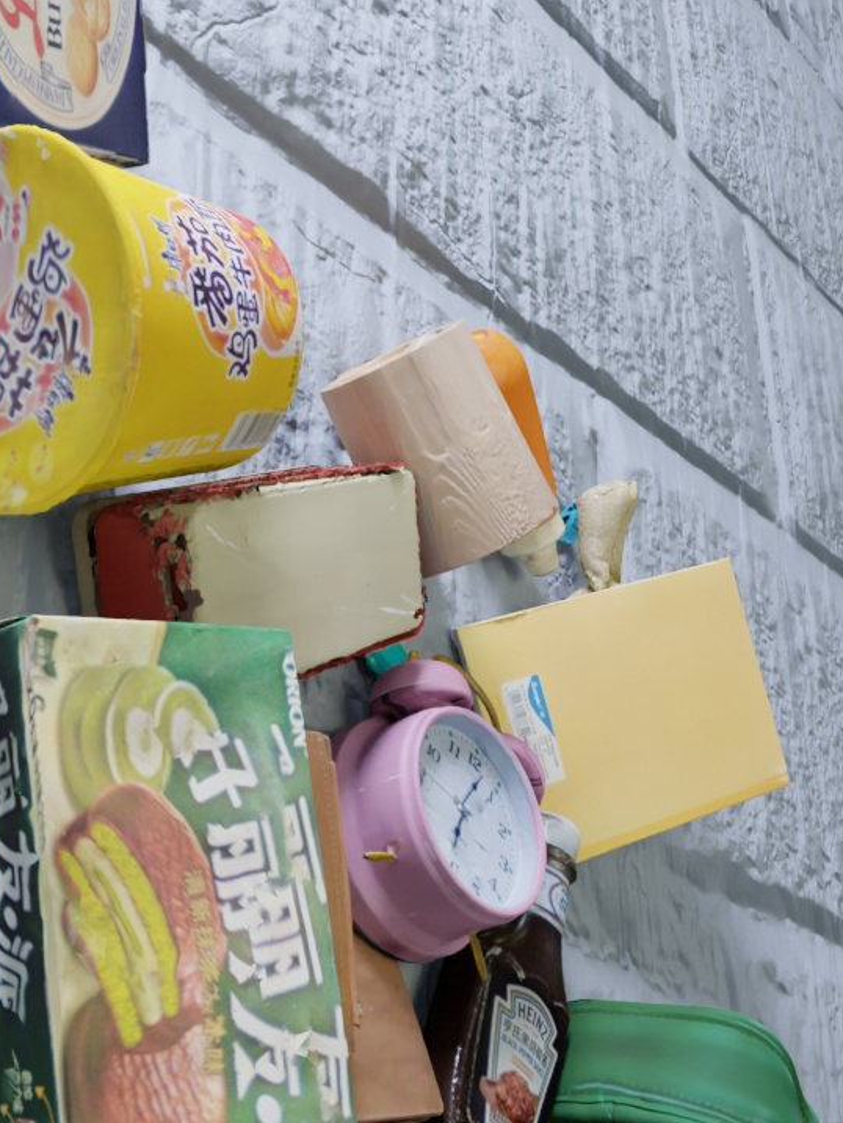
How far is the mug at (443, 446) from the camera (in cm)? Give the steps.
Endpoints: (417, 337), (539, 574)
Real size ≈ 13.5 cm
Size in the image = √((539 − 417)² + (574 − 337)²) = 267 px
Focal length ≈ 1440 px
Depth = focal length × real size ÷ size in the image = 1440 × 13.5 ÷ 267 = 72.8 cm
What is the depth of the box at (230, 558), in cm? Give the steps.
Endpoints: (80, 591), (420, 562)
Real size ≈ 14.8 cm
Size in the image = √((420 − 80)² + (591 − 562)²) = 341 px
Depth = focal length × real size ÷ size in the image = 1440 × 14.8 ÷ 341 = 62.5 cm
